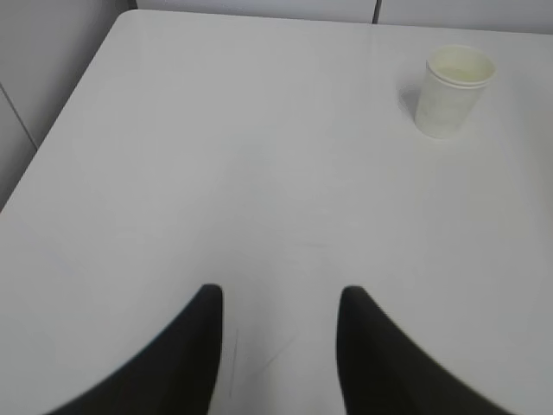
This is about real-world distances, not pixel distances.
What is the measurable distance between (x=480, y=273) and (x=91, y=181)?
40.1 centimetres

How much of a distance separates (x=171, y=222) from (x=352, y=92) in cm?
29.4

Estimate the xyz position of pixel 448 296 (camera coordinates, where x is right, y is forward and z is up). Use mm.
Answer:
(150, 374, -90)

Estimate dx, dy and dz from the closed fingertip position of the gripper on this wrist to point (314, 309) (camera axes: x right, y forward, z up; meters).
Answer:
(0.031, 0.247, -0.069)

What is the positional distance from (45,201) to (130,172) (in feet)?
0.289

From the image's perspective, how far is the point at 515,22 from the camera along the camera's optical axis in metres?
0.667

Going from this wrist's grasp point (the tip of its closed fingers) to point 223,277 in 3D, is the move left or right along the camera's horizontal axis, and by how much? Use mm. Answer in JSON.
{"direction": "left", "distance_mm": 51}

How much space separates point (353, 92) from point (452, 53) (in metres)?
0.124

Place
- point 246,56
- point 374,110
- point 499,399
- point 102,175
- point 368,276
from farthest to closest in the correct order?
point 246,56, point 374,110, point 102,175, point 368,276, point 499,399

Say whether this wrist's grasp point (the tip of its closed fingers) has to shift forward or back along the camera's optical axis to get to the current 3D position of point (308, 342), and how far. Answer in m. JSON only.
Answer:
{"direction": "forward", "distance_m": 0.229}

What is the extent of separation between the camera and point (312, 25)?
2.181ft

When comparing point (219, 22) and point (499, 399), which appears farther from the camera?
point (219, 22)

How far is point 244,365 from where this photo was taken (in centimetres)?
33.9

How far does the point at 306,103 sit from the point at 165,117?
17.8cm

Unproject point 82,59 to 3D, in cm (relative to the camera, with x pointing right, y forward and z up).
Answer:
(-29.1, 64.2, 20.1)

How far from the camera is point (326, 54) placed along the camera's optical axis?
24.21 inches

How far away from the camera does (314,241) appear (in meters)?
0.411

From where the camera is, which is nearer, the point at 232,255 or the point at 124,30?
the point at 232,255

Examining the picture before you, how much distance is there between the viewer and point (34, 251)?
406 millimetres

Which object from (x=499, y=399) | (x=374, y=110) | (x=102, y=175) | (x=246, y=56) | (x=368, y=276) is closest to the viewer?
(x=499, y=399)

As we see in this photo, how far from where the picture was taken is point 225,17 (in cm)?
68.2

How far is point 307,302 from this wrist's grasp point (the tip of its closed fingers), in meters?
0.260

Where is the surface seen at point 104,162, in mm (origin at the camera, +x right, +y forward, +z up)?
(-194, 479, 35)

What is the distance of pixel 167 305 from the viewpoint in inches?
14.58

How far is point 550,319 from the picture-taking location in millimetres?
360

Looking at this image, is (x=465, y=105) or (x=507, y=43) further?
(x=507, y=43)

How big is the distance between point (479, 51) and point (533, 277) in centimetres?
25.6
